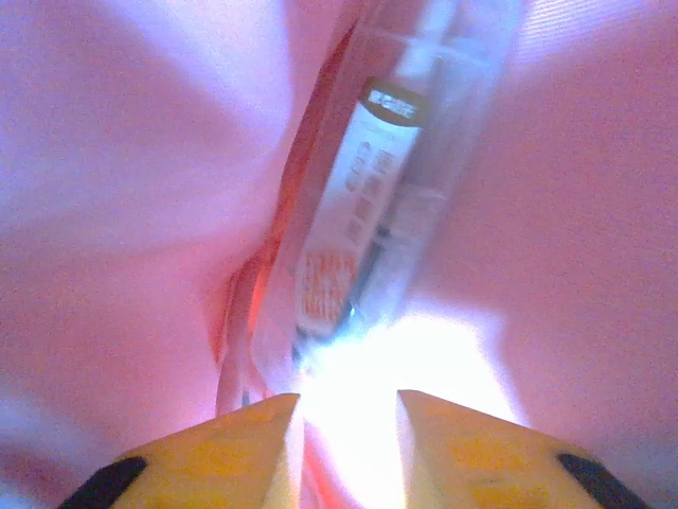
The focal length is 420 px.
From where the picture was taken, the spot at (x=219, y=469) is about 6 centimeters away.
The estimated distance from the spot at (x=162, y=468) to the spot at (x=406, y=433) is 4 centimeters.
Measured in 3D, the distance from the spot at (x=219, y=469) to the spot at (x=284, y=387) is 7 centimeters.
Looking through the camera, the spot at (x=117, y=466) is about 6 centimeters away.
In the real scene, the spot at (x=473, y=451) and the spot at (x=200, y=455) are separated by 4 centimeters, point to point.
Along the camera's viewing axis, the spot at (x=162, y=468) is 6 centimeters out.
